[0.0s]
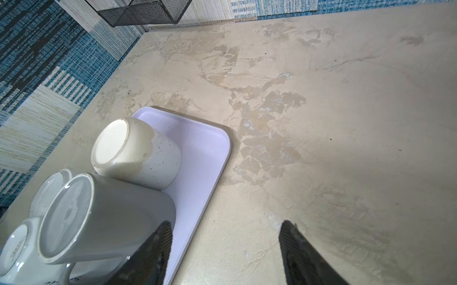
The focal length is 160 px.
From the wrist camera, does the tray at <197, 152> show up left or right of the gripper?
left

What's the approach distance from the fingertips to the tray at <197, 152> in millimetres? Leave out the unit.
169

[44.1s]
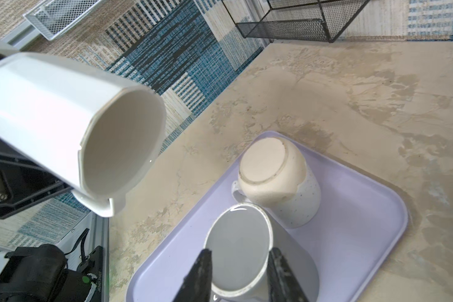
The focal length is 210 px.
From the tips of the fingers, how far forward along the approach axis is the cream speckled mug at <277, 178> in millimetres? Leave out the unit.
125

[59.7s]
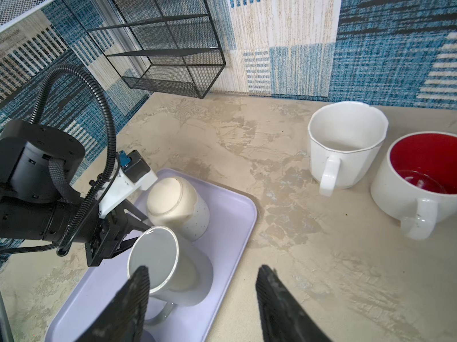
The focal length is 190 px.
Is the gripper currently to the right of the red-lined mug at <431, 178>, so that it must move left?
no

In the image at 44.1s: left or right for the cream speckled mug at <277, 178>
right

